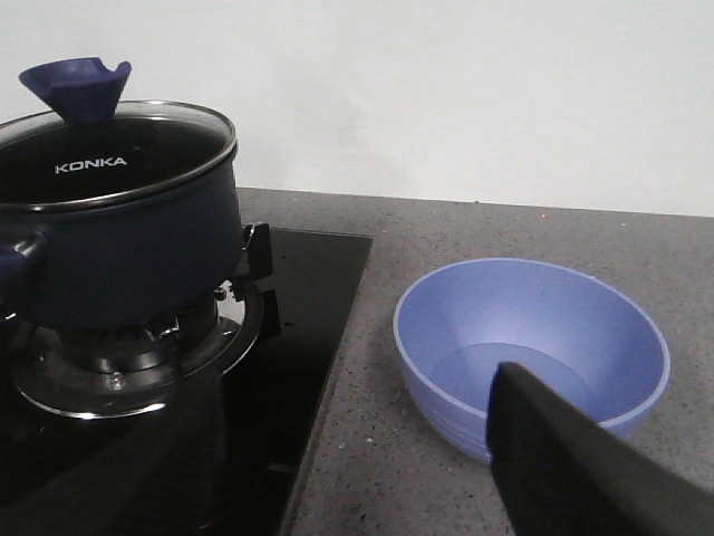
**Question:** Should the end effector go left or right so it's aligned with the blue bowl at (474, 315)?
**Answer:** right

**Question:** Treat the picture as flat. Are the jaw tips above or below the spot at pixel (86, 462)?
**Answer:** above

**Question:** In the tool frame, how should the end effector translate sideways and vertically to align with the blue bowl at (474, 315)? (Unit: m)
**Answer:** 0.082 m to the right / 0.102 m down

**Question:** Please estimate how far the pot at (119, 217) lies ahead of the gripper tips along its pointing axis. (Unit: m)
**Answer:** 0.181 m

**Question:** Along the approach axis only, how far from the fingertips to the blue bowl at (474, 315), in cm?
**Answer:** 24.4 cm

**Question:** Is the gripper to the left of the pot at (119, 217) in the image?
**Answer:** no

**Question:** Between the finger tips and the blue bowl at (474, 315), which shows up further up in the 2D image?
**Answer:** the blue bowl at (474, 315)

